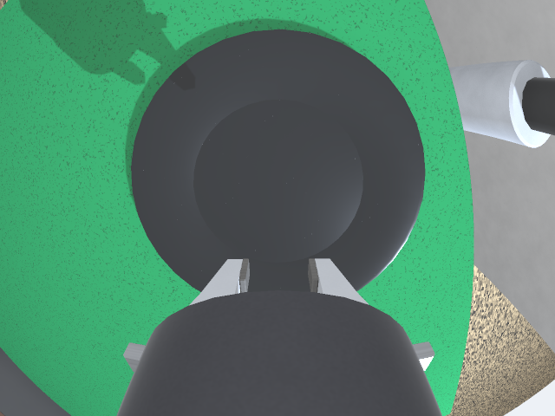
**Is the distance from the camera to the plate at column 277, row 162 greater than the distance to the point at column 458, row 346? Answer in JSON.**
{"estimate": false}

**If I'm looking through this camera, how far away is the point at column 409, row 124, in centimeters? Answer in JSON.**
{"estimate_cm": 18.6}

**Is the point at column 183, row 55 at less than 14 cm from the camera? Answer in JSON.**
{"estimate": false}

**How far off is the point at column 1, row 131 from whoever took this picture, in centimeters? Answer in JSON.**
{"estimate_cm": 19.3}

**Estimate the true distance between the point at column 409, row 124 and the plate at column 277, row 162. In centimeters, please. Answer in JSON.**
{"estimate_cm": 10.8}

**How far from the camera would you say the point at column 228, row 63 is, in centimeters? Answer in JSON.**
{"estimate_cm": 17.4}

